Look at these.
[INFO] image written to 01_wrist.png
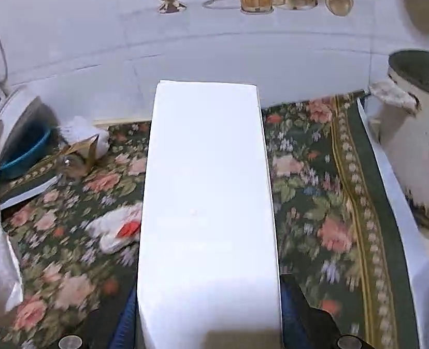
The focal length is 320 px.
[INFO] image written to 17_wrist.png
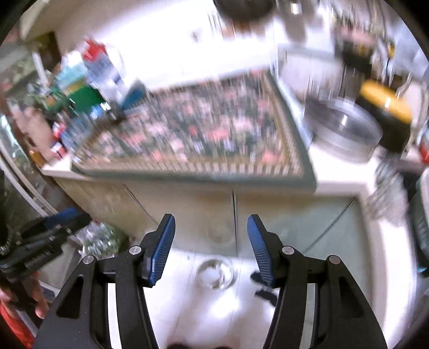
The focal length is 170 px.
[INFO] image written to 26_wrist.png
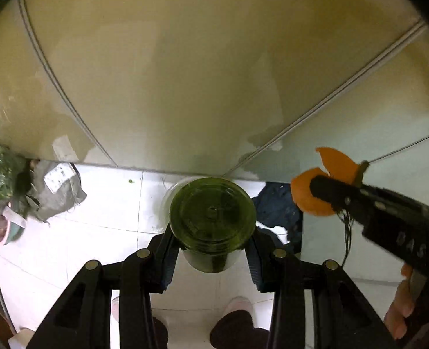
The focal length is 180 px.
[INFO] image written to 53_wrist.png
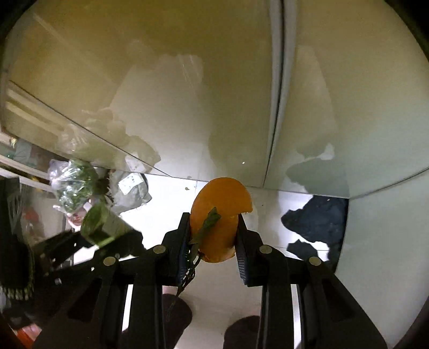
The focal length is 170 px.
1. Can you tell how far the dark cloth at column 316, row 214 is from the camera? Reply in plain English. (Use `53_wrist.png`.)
Its depth is about 48.0 cm.
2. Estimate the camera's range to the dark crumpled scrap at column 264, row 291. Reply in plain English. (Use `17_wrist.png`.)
Approximately 68.9 cm.
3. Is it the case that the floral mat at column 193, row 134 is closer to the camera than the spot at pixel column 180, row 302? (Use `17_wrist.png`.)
Yes.
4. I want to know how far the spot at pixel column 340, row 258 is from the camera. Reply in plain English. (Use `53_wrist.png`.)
I'd estimate 39.0 cm.
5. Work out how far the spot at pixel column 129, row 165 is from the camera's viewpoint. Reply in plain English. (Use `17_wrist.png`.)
About 38.2 cm.
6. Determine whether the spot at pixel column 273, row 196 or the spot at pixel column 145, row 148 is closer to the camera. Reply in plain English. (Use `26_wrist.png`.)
That's the spot at pixel column 145, row 148.
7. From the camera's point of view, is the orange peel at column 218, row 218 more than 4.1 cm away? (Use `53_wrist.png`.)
Yes.
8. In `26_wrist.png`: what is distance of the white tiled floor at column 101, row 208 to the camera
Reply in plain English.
47.7 cm or so.
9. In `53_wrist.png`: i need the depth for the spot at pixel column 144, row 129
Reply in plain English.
About 22.2 cm from the camera.
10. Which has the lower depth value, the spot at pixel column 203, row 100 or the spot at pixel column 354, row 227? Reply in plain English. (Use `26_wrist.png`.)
The closer one is the spot at pixel column 203, row 100.
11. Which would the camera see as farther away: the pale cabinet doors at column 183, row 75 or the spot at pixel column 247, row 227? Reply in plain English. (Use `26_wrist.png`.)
It would be the pale cabinet doors at column 183, row 75.
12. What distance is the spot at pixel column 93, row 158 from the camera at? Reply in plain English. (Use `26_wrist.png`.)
I'd say 43.1 cm.
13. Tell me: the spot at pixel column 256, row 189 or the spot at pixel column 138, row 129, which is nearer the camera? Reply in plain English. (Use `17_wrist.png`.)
The spot at pixel column 256, row 189, I think.
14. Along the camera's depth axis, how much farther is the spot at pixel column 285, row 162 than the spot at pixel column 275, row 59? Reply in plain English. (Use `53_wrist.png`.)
It's 18.0 cm deeper.
